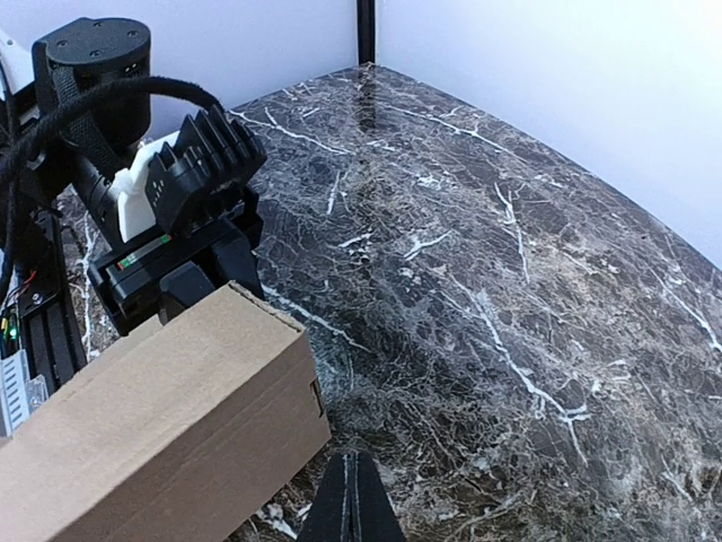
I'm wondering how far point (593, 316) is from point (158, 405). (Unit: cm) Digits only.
39.8

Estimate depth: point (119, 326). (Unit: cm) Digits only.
17.7

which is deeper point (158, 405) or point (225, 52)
point (225, 52)

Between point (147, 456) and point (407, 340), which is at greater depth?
point (407, 340)

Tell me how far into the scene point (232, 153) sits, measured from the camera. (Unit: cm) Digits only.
11.8

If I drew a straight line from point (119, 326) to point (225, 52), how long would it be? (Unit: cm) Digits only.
63.4

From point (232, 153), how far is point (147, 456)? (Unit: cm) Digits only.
10.2

